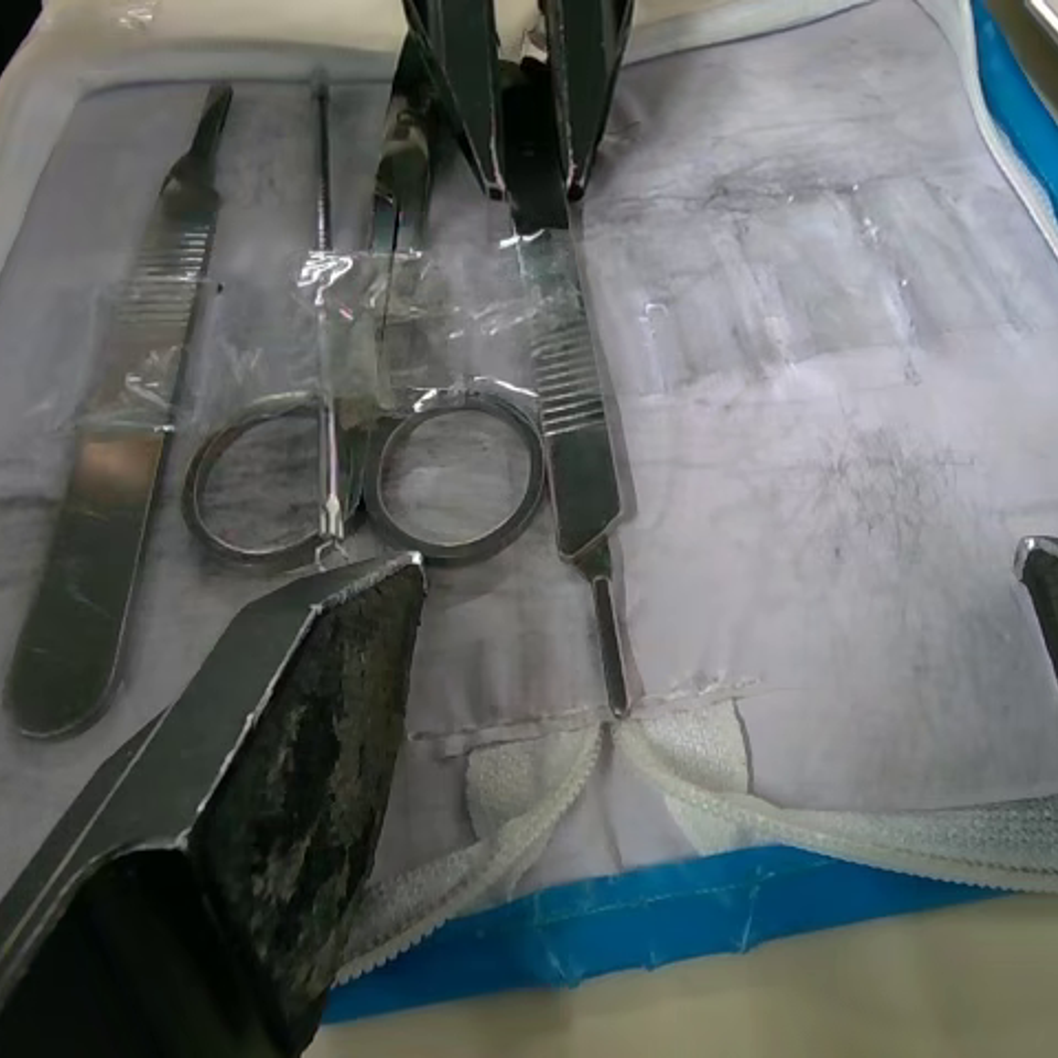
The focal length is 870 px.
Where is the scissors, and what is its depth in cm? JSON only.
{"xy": [358, 450], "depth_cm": 11.6}
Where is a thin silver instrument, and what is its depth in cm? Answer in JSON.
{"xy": [73, 633], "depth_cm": 10.0}
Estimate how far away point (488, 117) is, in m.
0.136
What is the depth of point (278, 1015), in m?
0.063
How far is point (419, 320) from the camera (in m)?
0.129
